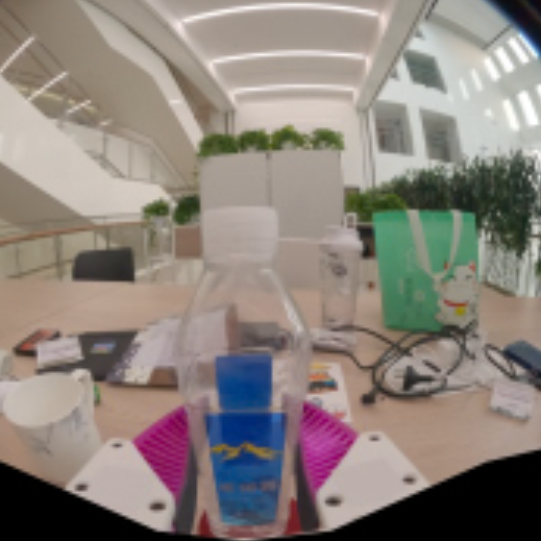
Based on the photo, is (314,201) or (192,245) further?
(192,245)

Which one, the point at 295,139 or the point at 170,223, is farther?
the point at 170,223

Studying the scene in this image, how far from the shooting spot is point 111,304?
0.73 m

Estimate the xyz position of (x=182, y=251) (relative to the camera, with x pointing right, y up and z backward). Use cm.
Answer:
(-106.8, 24.3, -323.6)

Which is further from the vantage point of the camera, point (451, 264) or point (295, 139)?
point (295, 139)

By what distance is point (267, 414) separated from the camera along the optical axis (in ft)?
0.28

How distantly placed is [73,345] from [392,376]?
548mm

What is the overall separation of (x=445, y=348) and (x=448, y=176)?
3.77m

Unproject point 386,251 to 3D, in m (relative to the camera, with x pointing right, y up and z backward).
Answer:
(0.248, 0.043, -0.547)

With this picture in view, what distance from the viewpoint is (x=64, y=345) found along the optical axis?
0.38 meters

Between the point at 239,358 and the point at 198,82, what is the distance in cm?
761.0

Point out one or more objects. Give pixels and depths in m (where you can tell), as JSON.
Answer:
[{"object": "green bag", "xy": [426, 261], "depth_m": 0.501}, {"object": "clear cup", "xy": [336, 283]}, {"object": "white mug", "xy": [51, 411], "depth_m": 0.175}, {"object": "clear plastic water bottle", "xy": [248, 367]}, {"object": "black chair", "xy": [104, 264], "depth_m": 1.403}, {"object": "table", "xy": [426, 439], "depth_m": 0.226}]

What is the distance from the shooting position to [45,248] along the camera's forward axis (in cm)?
290.4

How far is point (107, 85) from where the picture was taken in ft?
10.98

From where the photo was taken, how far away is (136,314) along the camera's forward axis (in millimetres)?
656

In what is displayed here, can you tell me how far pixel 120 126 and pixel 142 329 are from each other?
18.225 feet

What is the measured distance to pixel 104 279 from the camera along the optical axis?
1.38 m

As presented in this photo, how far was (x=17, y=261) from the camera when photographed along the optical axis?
2.38 m
